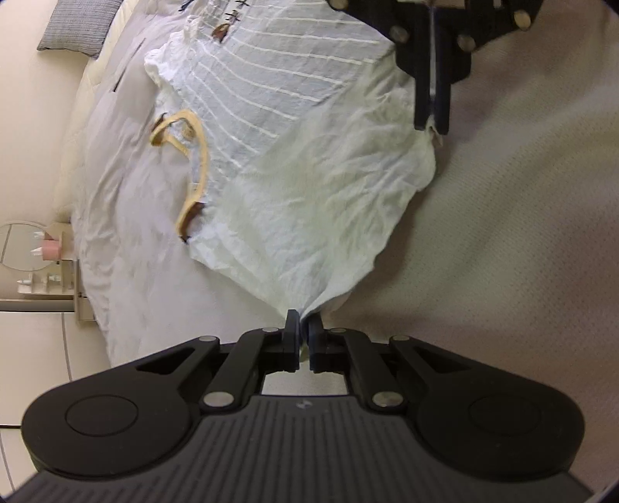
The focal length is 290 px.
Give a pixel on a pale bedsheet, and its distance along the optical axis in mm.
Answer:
[147,279], 445 mm

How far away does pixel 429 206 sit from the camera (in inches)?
5.07

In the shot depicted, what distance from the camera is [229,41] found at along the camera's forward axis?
0.288 m

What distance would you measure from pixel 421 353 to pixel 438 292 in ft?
0.153

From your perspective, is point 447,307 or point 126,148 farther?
point 126,148

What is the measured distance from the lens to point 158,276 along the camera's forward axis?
39.5 cm

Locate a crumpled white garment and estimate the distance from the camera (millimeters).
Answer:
[302,185], 179 millimeters

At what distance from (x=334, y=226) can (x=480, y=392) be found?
11.8cm

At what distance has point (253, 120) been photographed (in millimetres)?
231

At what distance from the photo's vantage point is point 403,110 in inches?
5.12

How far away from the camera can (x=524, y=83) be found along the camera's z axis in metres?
0.086

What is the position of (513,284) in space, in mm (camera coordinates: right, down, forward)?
(85, 13, 98)

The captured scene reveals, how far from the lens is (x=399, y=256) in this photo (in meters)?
0.140

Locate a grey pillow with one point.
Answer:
(77, 27)

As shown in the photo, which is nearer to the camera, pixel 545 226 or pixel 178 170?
pixel 545 226

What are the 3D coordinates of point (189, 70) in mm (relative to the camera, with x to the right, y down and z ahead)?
(-193, -298, 371)

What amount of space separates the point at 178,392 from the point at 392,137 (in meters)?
0.141

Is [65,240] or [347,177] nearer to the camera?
[347,177]

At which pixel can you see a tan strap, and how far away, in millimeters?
(204, 162), 291 millimeters

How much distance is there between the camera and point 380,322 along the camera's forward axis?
0.148 meters

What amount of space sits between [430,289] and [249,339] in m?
0.085
